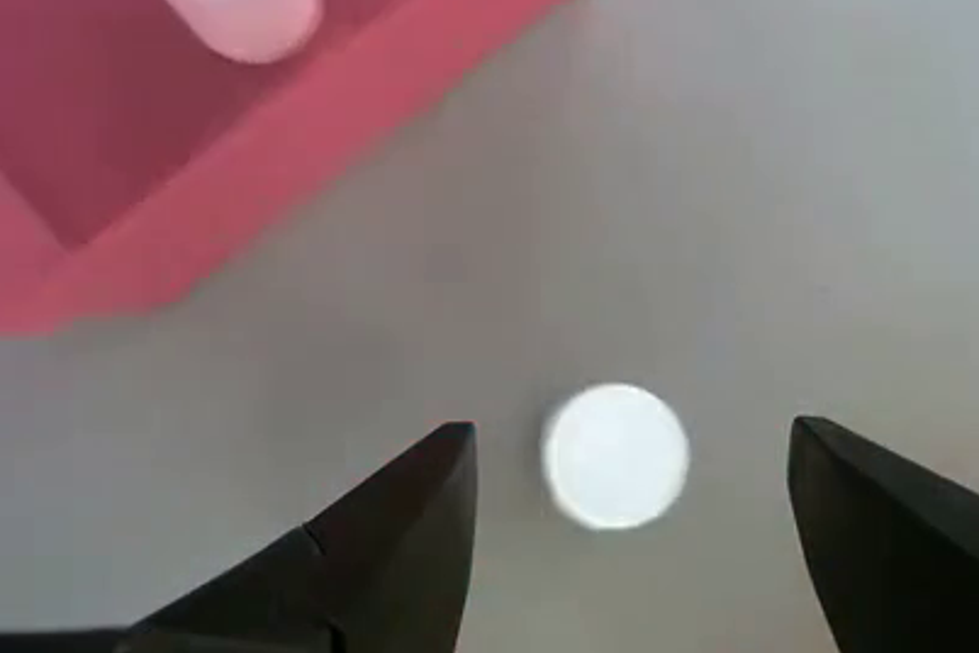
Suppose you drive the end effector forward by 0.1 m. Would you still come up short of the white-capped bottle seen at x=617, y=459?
no
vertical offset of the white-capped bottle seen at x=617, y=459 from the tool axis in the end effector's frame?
down 0.048 m
